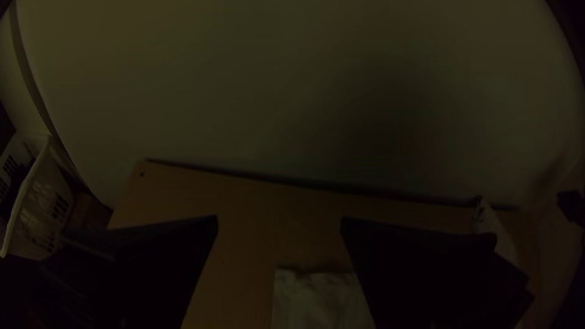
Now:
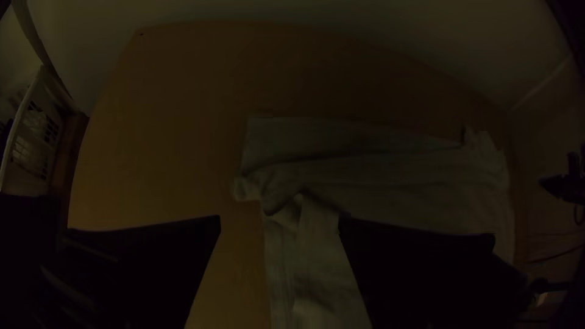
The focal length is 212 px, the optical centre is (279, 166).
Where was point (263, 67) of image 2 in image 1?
[284, 278]
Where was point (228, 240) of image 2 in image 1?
out of view
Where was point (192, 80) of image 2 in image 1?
[198, 285]
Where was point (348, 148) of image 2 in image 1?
out of view
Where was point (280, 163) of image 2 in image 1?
out of view
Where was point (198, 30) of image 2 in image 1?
[207, 190]
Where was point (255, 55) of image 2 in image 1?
[275, 256]
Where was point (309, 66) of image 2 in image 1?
[340, 271]
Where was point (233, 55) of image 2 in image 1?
[249, 252]
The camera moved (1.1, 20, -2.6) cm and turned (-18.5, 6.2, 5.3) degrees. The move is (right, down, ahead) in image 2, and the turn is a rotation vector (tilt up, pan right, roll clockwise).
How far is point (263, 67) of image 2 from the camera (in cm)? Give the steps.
Same point in image 1: (284, 278)
Lens distortion: too large to triangulate
Depth ≈ 28.3 cm
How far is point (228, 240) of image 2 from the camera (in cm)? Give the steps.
Same point in image 1: out of view, so can't triangulate
Depth ≈ 19.7 cm
